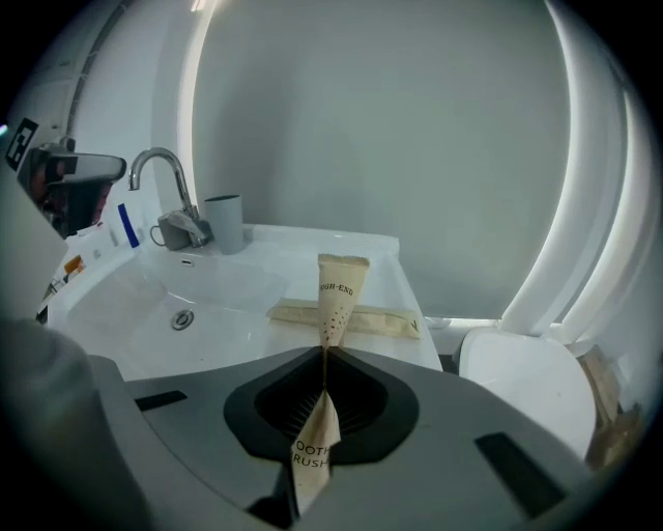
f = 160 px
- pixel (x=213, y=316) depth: 30.4cm
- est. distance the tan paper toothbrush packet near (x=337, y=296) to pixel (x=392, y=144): 43.0cm
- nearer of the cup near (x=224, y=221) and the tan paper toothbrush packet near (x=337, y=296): the tan paper toothbrush packet
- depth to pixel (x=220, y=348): 24.5cm
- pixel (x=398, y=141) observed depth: 32.2cm
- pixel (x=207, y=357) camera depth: 22.6cm
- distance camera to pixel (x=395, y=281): 27.7cm
